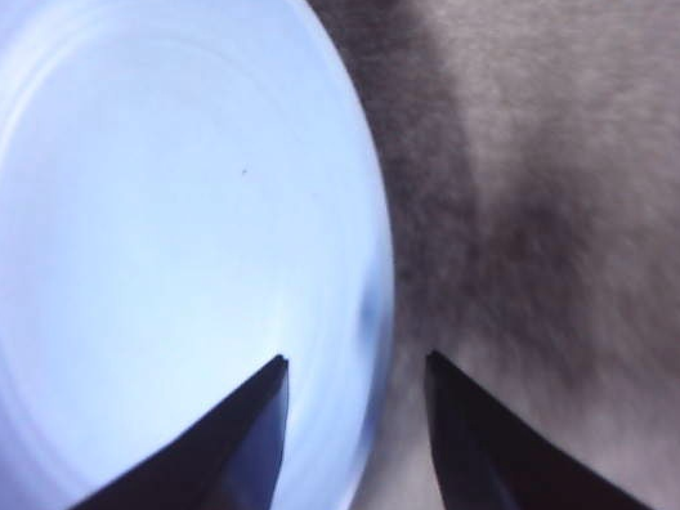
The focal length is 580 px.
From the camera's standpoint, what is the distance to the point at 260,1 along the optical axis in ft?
0.494

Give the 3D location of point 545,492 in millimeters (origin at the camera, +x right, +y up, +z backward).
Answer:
(26, -30, -73)

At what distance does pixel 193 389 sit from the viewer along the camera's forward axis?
0.172m

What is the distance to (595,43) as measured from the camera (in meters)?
0.119

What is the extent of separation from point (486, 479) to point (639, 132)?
76 millimetres

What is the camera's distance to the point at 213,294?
16.8 centimetres

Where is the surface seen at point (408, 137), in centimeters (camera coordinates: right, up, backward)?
(1.7, 2.9, -14.0)

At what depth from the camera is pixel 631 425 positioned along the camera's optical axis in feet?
0.390

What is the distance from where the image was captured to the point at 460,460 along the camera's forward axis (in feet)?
0.315

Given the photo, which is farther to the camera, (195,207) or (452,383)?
(195,207)

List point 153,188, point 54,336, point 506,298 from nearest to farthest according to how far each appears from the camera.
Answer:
1. point 506,298
2. point 153,188
3. point 54,336

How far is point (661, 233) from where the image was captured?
0.115 m

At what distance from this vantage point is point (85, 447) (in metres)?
0.193

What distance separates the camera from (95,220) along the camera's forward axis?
0.622 feet

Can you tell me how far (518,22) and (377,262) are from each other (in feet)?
0.205

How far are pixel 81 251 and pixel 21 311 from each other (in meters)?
0.036

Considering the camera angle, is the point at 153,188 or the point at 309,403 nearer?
the point at 309,403

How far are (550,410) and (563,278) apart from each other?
0.094 feet

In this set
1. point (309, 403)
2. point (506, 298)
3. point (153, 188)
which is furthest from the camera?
point (153, 188)

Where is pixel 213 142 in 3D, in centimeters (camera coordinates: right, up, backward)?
(-3.6, 3.2, -16.6)

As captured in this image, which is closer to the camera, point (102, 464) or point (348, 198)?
point (348, 198)

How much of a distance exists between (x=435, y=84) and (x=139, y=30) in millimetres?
96

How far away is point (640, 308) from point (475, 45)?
67 millimetres
